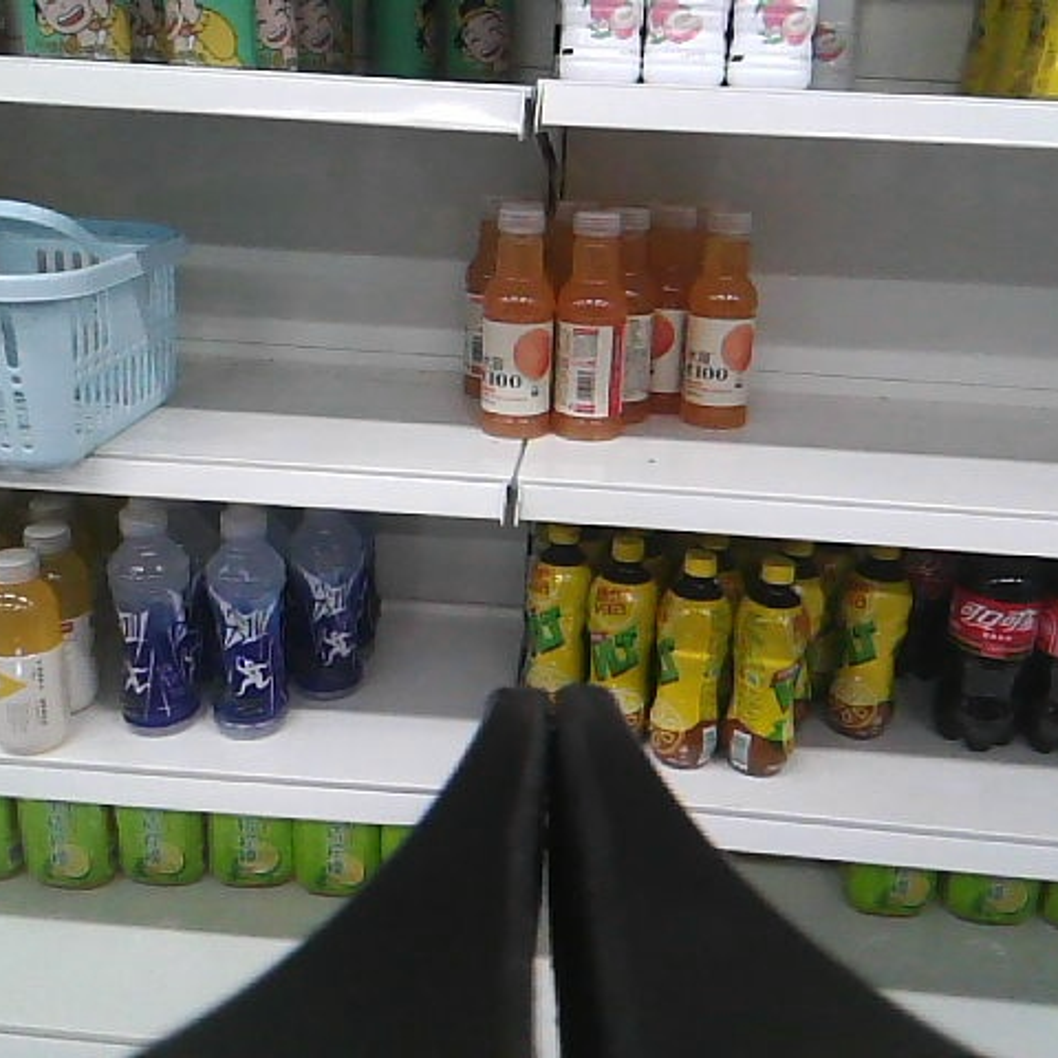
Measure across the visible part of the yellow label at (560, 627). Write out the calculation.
Physical size ≈ 5.6 cm
Edges: (528, 626), (585, 628)
Size in the image = √((585 - 528)² + (628 - 626)²) = 57 px
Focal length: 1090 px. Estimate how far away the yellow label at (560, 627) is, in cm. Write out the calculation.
Depth = focal length × physical size / size in the image = 1090 × 5.6 / 57 = 107.1 cm
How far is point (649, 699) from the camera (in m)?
1.039
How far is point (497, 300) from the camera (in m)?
0.942
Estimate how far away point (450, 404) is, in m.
1.064
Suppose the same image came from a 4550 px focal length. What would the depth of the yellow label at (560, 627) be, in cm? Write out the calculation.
Depth = focal length × physical size / size in the image = 4550 × 5.6 / 57 = 447.0 cm
